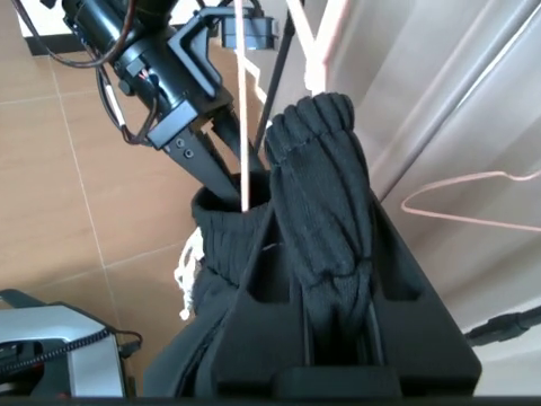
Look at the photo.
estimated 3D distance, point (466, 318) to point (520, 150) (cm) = 51
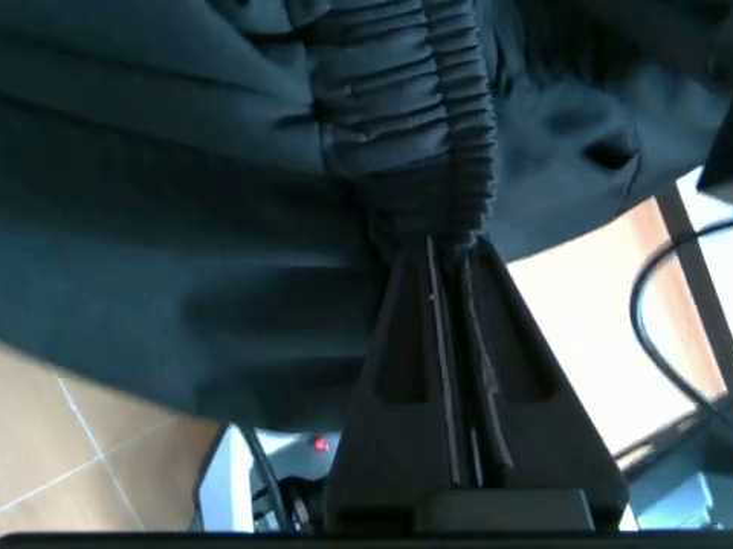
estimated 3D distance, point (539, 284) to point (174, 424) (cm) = 99
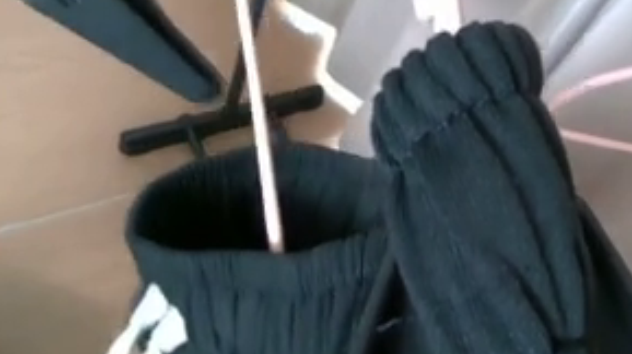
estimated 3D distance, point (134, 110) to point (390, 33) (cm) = 49
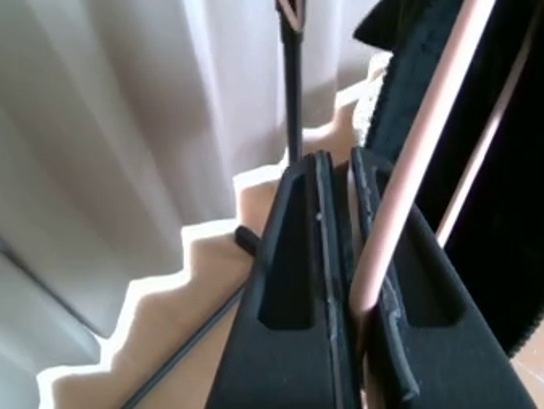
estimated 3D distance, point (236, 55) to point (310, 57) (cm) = 26
